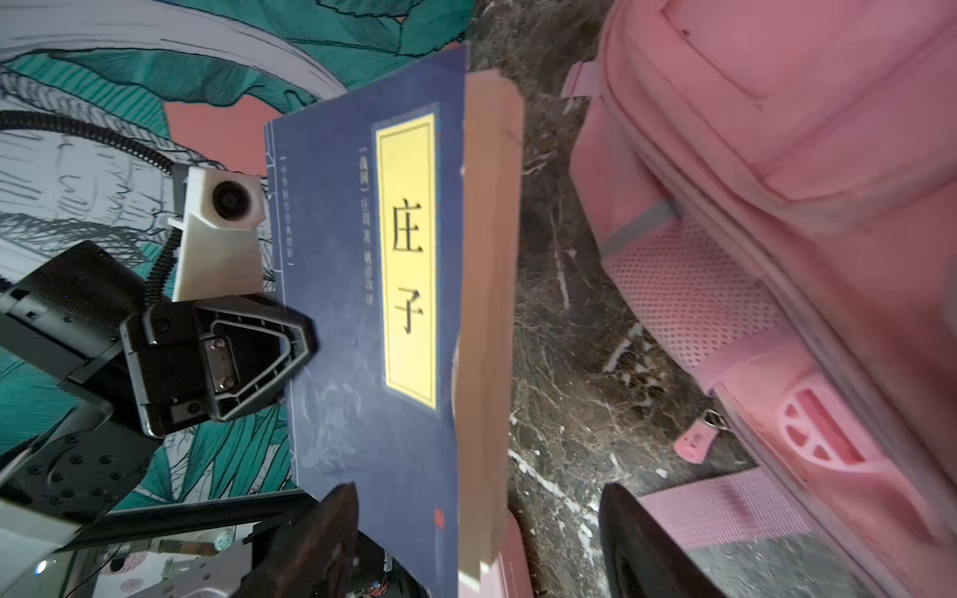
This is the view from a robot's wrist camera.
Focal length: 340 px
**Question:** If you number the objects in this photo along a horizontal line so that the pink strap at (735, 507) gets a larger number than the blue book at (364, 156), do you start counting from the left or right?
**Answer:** left

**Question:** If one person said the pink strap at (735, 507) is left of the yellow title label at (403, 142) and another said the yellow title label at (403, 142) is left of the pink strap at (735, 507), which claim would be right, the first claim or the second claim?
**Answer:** the second claim

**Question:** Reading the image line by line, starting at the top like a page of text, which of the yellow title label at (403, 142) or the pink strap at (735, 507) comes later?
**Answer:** the pink strap

